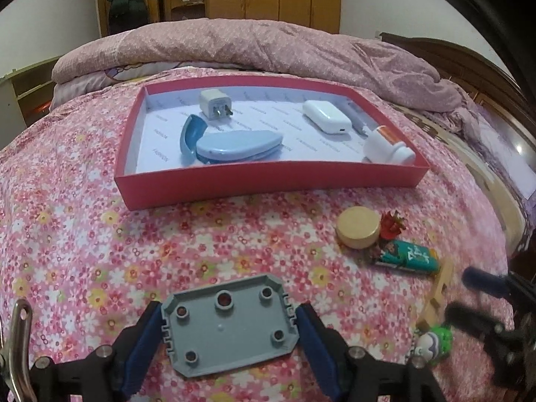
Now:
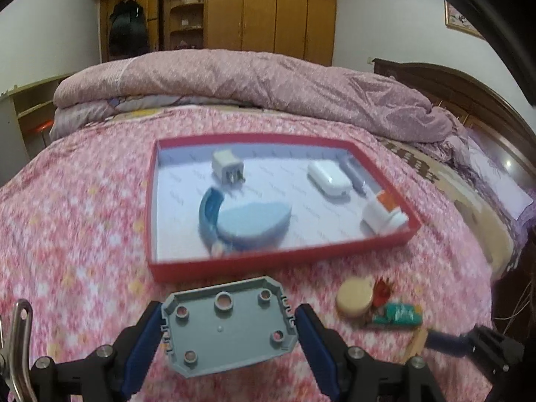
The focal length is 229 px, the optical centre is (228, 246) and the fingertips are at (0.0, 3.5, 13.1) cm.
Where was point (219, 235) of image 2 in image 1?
[198, 155]
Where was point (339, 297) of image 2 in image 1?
[340, 227]
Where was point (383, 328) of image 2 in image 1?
[394, 268]
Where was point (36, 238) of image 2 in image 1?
[20, 183]
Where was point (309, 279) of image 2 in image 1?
[303, 205]
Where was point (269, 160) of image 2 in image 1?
[262, 102]
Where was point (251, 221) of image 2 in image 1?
[235, 141]
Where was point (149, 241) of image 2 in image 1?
[121, 162]
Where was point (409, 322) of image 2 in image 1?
[425, 266]
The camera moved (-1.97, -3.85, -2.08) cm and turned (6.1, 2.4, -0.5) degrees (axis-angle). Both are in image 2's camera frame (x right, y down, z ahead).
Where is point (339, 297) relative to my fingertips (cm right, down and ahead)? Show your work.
Match in image 1: (340, 227)
Lens distortion: too large to triangulate
Depth ≈ 16.3 cm
Right of the camera ≈ 8.8 cm
Down from the camera ≈ 4.0 cm
From the fingertips = (right, down, depth) − fingertips = (8.8, 4.0, 16.3) − (0.0, 3.5, 13.1) = (8.8, 0.5, 3.2) cm
Is that point where the fingertips would close? no
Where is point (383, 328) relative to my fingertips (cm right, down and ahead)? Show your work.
Match in image 1: (394, 268)
Lens distortion: too large to triangulate
Depth ≈ 15.7 cm
Right of the camera ≈ 13.5 cm
Down from the camera ≈ 7.1 cm
From the fingertips = (right, down, depth) − fingertips = (13.5, 7.1, 15.7) − (0.0, 3.5, 13.1) = (13.5, 3.6, 2.6) cm
Is that point where the fingertips would close? no
